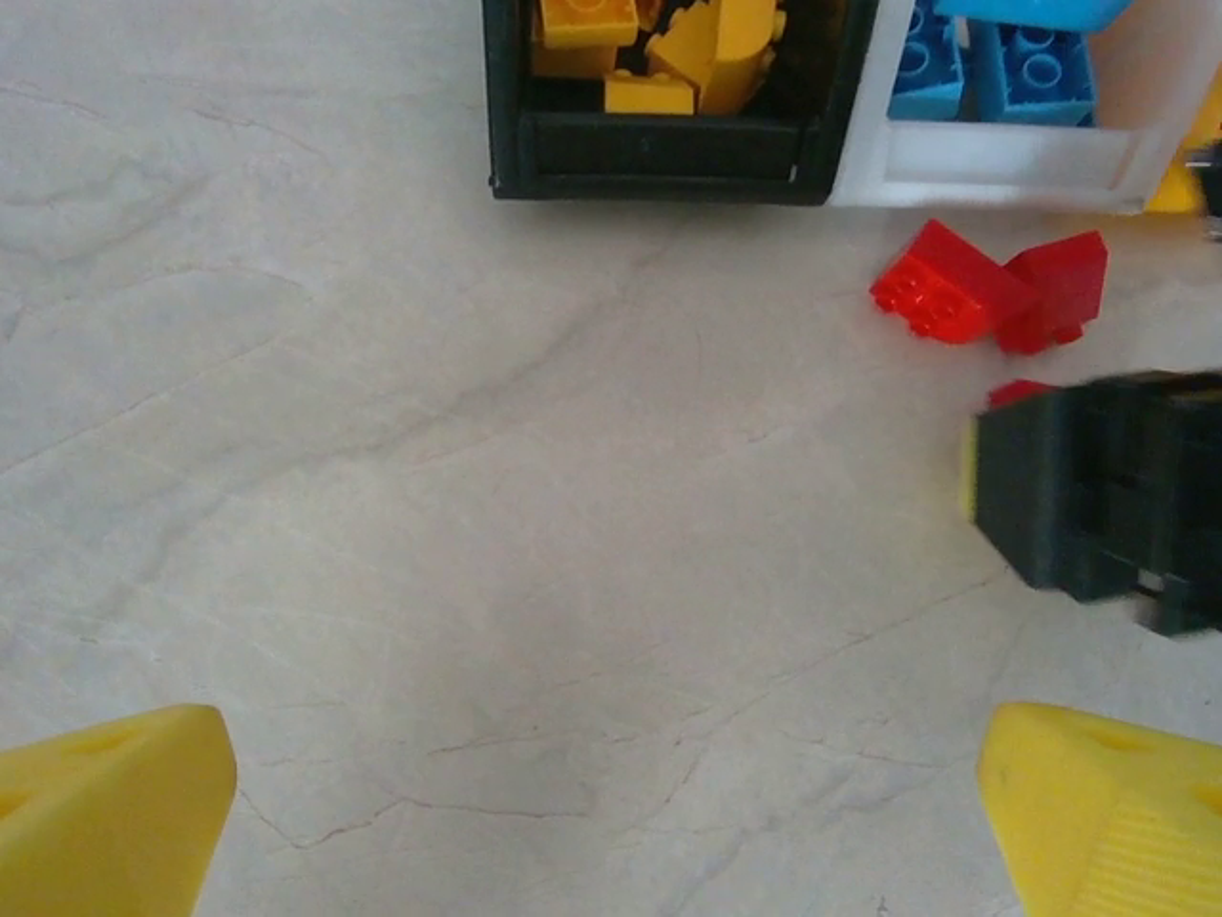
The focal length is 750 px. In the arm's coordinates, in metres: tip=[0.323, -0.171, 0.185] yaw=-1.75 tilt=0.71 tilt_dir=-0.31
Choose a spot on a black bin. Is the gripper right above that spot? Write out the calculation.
Black bin: at (659, 153)
Where the gripper would land: (549, 686)
Offset right in the image ≈ 0.032 m
Offset up in the image ≈ 0.172 m
Image right, in the arm's axes = (cos(yaw), sin(yaw)) = (cos(-1.75), sin(-1.75)) = (-0.178, -0.984)
Image up, in the arm's axes = (-sin(yaw), cos(yaw)) = (0.984, -0.178)
Move = offset right * image right + offset up * image up = 0.032 * (-0.178, -0.984) + 0.172 * (0.984, -0.178) = (0.164, -0.062) m
New position = tip + move = (0.323, -0.171) + (0.164, -0.062) = (0.487, -0.233) m
Length of the move = sqrt(0.164^2 + (-0.062)^2) = 0.175 m
Lined up (within 0.02 m)? 0.175 >= 0.02, so no
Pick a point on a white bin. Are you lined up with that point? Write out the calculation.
White bin: at (993, 176)
Where the gripper would land: (549, 686)
Offset right in the image ≈ 0.153 m
Offset up in the image ≈ 0.174 m
Image right, in the arm's axes = (cos(yaw), sin(yaw)) = (cos(-1.75), sin(-1.75)) = (-0.178, -0.984)
Image up, in the arm's axes = (-sin(yaw), cos(yaw)) = (0.984, -0.178)
Move = offset right * image right + offset up * image up = 0.153 * (-0.178, -0.984) + 0.174 * (0.984, -0.178) = (0.144, -0.182) m
New position = tip + move = (0.323, -0.171) + (0.144, -0.182) = (0.467, -0.353) m
Length of the move = sqrt(0.144^2 + (-0.182)^2) = 0.232 m
Lined up (within 0.02 m)? 0.232 >= 0.02, so no
